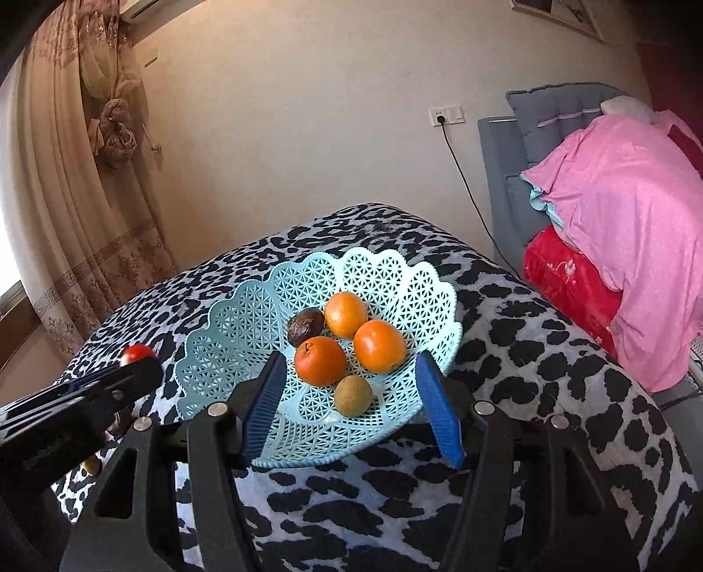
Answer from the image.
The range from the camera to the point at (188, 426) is 6.9cm.
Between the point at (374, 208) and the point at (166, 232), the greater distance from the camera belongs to the point at (166, 232).
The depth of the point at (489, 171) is 112.1cm.
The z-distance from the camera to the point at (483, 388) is 16.1cm.
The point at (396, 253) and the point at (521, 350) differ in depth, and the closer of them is the point at (521, 350).
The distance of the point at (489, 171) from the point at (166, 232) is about 169.5cm.
